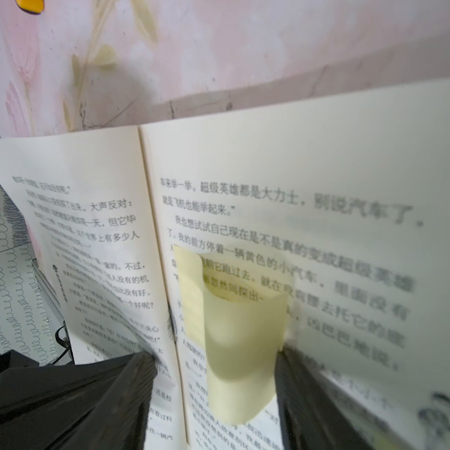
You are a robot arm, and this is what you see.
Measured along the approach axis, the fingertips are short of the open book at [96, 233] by 2 inches.
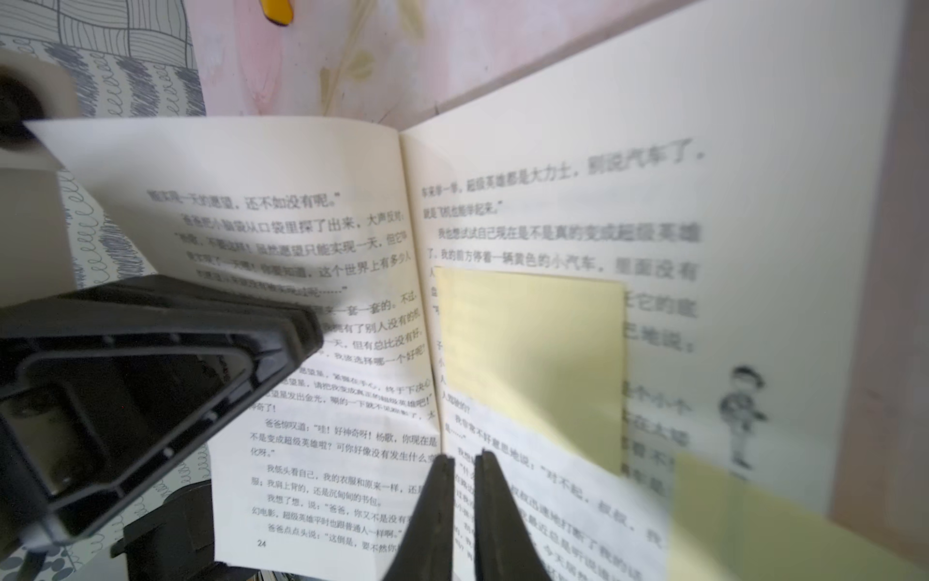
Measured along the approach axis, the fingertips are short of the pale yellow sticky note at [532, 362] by 1 inch.
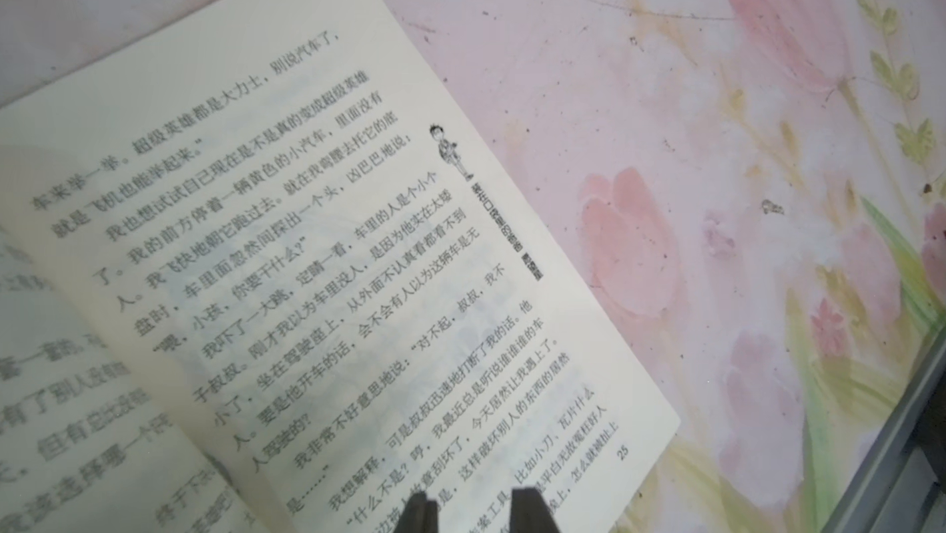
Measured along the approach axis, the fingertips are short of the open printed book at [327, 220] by 3 inches.
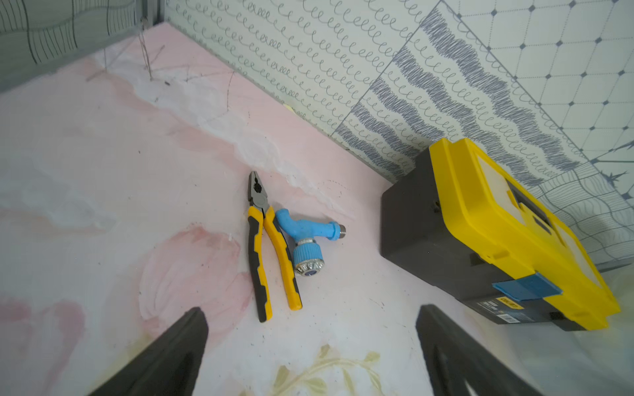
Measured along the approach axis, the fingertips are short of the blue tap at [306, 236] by 7 inches.
